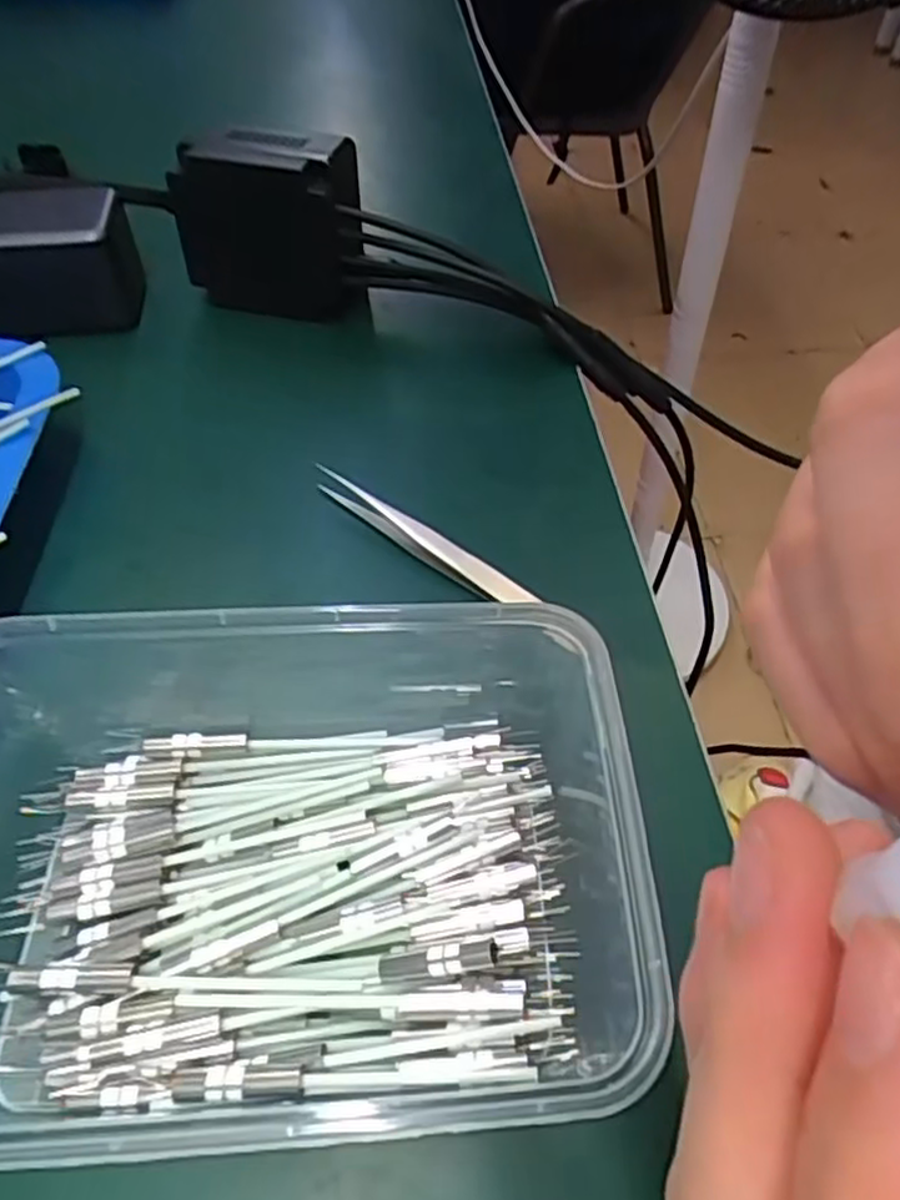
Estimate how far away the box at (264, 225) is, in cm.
39.9
